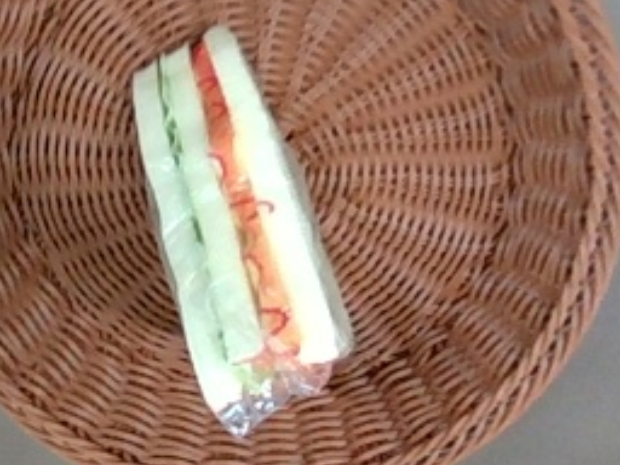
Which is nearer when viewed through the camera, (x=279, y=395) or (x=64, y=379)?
(x=279, y=395)

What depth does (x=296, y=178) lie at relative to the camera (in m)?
0.368

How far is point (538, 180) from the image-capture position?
0.396 meters

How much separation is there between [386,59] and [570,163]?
0.279 feet

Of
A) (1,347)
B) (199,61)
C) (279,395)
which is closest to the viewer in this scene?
(279,395)

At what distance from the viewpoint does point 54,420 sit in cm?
39.8

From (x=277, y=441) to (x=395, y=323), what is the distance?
7.5cm

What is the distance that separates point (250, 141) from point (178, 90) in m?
0.044

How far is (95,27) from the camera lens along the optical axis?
0.391 metres

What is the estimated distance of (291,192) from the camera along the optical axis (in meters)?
0.345

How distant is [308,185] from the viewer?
0.405 metres

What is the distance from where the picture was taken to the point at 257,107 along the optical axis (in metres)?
0.355

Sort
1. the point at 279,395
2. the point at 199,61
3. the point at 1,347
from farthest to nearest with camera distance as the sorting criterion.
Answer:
the point at 1,347
the point at 199,61
the point at 279,395

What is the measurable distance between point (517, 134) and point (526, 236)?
4.3 cm

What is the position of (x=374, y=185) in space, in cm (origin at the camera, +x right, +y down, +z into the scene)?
(2.7, -2.0, 40.5)

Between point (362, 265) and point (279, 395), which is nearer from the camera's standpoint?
point (279, 395)

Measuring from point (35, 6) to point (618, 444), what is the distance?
1.098 ft

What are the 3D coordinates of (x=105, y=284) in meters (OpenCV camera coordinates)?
(-0.093, 0.023, 0.423)

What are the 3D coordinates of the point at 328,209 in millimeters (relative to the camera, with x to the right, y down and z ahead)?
(7, -10, 410)

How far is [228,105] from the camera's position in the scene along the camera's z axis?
35.8 cm

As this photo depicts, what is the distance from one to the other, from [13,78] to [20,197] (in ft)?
0.175

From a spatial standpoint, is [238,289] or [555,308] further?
[555,308]

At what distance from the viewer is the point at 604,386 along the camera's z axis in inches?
17.68
